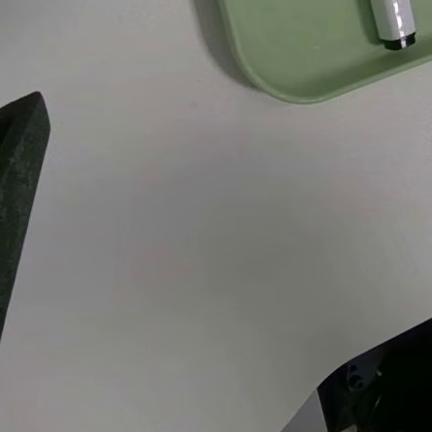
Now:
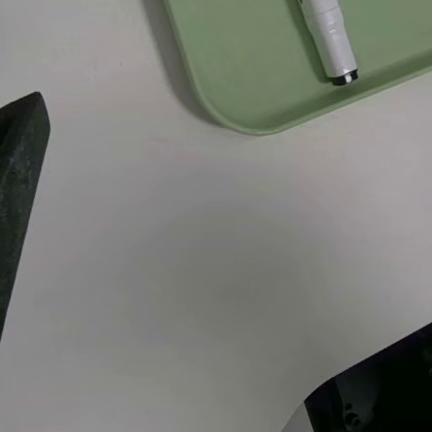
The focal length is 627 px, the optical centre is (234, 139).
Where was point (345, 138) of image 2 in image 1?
[391, 108]
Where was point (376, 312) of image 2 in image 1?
[405, 293]
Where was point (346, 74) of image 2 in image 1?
[402, 37]
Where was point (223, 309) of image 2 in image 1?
[246, 288]
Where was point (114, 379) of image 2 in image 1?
[126, 358]
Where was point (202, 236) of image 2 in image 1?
[229, 211]
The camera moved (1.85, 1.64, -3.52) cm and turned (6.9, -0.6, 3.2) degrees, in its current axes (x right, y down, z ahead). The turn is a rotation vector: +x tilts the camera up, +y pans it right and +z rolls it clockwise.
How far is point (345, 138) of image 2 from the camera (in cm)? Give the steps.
Same point in image 1: (391, 108)
Lens distortion: small
With the camera's turn undone = (391, 108) rotated by (-6.9, 0.6, -3.2) degrees = (398, 175)
Parallax in x = 398 - 345 = 53 px
Pixels from centre = 398 - 234 = 164 px
Depth = (focal length * move right - pixels from centre * move ahead) / parallax = (627 * 1.85 - 164 * (-3.52)) / 53 = (1159.95 - (-577.28)) / 53 = 1737.23 / 53 = 32.8 cm
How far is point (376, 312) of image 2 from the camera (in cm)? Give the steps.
Same point in image 1: (405, 293)
Lens distortion: small
With the camera's turn undone = (405, 293) rotated by (-6.9, 0.6, -3.2) degrees = (429, 366)
Parallax in y = 366 - 312 = 54 px
Pixels from centre = 366 - 139 = 227 px
Depth = (focal length * move down - pixels from centre * move ahead) / parallax = (627 * 1.64 - 227 * (-3.52)) / 54 = (1028.28 - (-799.04)) / 54 = 1827.32 / 54 = 33.8 cm
